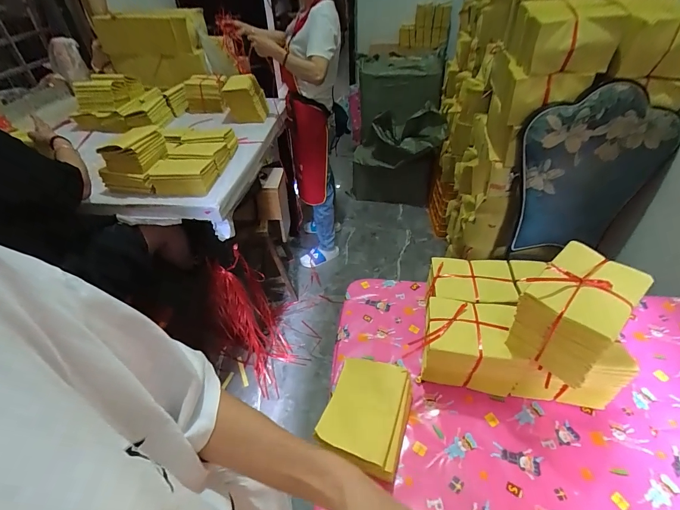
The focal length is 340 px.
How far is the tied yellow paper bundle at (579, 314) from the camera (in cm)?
54.7
